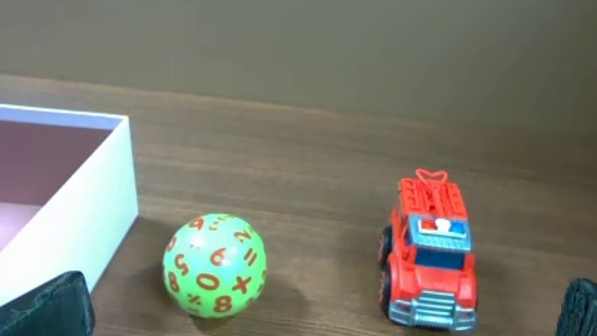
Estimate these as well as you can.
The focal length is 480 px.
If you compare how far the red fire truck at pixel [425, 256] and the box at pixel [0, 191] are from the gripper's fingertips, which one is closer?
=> The red fire truck.
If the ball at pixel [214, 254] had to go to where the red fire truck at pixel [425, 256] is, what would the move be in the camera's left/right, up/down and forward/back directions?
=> Right by 12.7 centimetres; down by 0.6 centimetres; forward by 1.9 centimetres.
